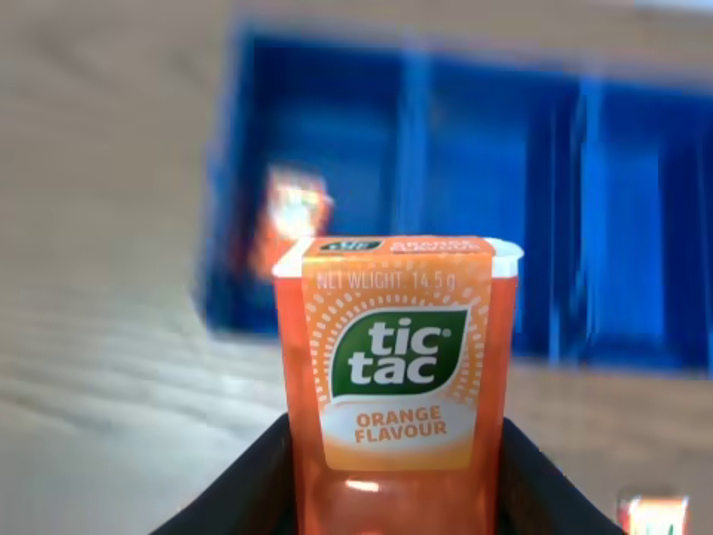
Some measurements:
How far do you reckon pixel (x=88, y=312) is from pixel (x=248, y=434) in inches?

5 inches

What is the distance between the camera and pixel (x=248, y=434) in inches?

12 inches

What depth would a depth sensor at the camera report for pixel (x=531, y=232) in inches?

12 inches

